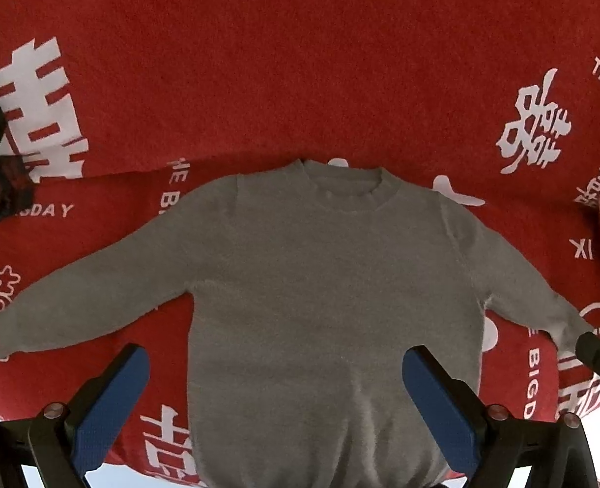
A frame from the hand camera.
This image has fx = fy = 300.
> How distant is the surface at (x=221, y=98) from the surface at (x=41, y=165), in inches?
About 16 in, straight-line.
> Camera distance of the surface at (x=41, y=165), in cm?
It's 41 cm away.
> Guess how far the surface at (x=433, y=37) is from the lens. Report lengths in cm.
The surface at (x=433, y=37) sits about 29 cm away.
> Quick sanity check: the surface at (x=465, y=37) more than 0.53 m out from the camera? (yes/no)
no
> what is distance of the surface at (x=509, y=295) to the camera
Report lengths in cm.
Somewhere near 41 cm.
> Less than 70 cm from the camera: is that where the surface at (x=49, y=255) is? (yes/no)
yes
